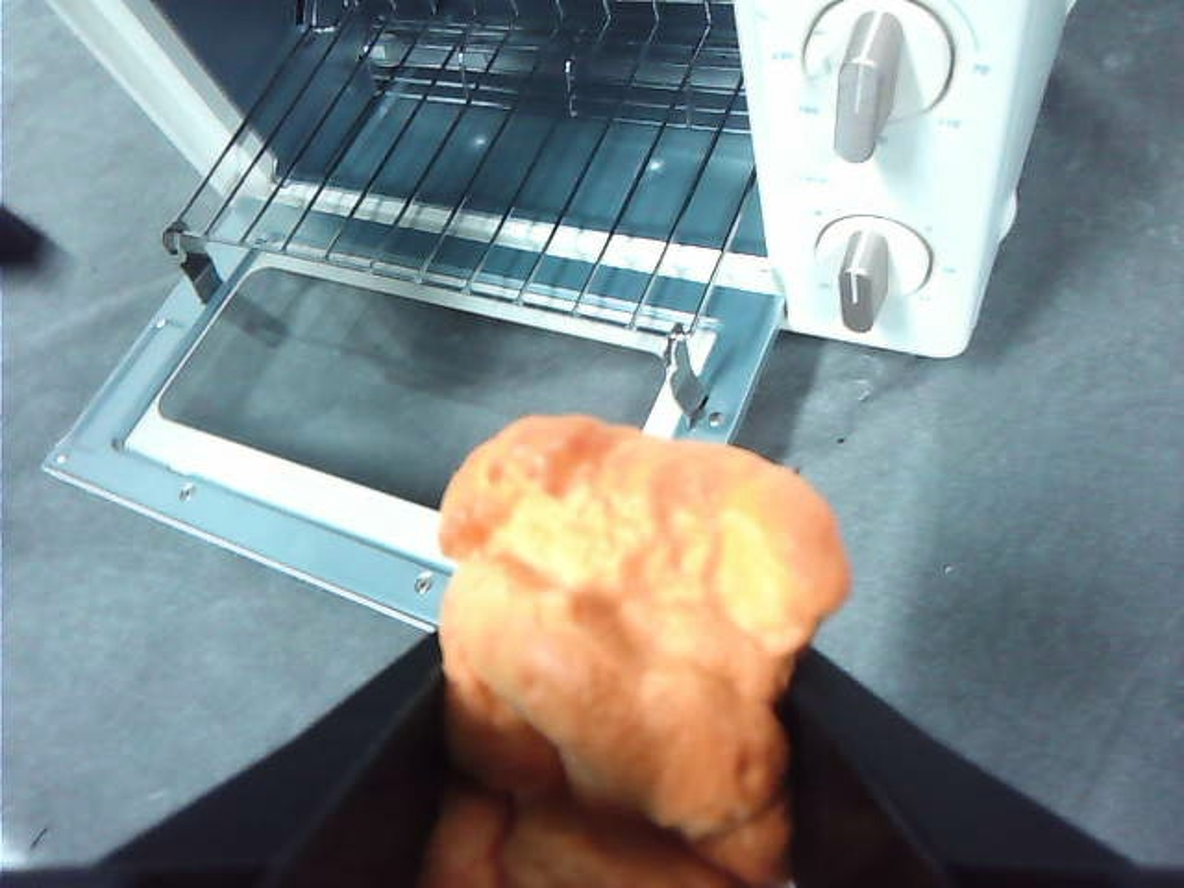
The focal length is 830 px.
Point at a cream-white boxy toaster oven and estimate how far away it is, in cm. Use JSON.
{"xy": [944, 204], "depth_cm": 24.2}
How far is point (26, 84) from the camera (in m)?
0.645
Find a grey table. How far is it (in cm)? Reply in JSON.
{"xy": [1001, 555], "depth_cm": 29.3}
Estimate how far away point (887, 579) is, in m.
0.299
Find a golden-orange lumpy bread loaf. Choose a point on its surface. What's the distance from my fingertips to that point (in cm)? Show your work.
Where the fingertips would meet: pixel (613, 641), depth ≈ 12.3 cm
Golden-orange lumpy bread loaf: pixel (641, 613), depth ≈ 9.6 cm
Forward = object depth - fingertip depth = 9.6 - 12.3 = -2.7 cm
Right of the fingertips ≈ 0.3 cm
Down from the fingertips ≈ -1.0 cm
Total distance = sqrt(forward^2 + right^2 + down^2) = sqrt((-2.7)^2 + 0.3^2 + (-1.0)^2) = 2.9 cm
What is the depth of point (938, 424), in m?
0.322
